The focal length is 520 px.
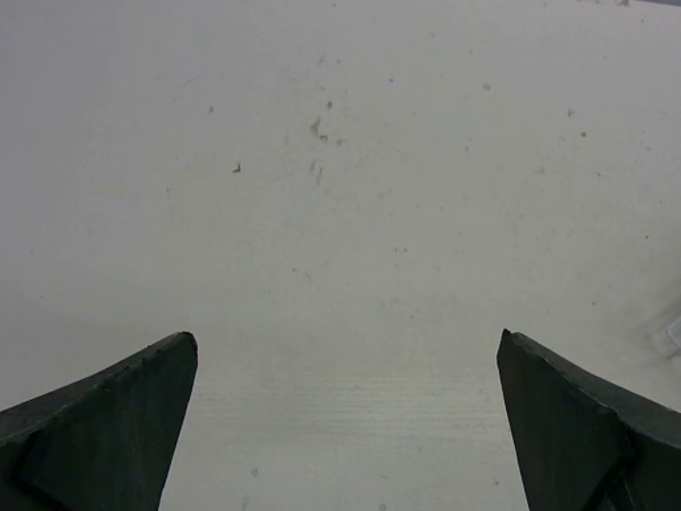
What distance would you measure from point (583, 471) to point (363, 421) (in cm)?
29.7

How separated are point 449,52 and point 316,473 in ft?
1.386

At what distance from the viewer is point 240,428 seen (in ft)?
1.189

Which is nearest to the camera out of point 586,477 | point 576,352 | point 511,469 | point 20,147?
point 586,477

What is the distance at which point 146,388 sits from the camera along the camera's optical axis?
11.8 centimetres

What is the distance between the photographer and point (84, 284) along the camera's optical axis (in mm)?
396

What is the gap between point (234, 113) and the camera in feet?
1.560

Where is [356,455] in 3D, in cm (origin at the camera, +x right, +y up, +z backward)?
(1.1, -14.3, -36.2)

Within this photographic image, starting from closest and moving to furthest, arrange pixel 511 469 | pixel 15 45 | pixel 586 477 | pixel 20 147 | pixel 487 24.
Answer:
1. pixel 586 477
2. pixel 511 469
3. pixel 20 147
4. pixel 15 45
5. pixel 487 24

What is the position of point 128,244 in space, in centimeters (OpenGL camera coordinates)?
(-16.5, 0.8, -41.3)

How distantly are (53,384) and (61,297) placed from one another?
0.064m

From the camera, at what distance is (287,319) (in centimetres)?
39.9

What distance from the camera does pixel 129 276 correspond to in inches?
15.81

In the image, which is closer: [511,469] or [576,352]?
[511,469]

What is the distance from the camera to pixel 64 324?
38.2 cm

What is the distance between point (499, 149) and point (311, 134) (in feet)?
0.585

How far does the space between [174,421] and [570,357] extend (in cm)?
36.0

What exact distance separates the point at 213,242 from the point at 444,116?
248 mm

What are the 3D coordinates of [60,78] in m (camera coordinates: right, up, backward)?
(-0.245, 0.154, -0.473)

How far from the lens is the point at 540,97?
0.523 meters

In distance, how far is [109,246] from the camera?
411 millimetres

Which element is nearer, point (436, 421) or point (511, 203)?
point (436, 421)

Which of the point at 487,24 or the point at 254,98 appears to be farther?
the point at 487,24
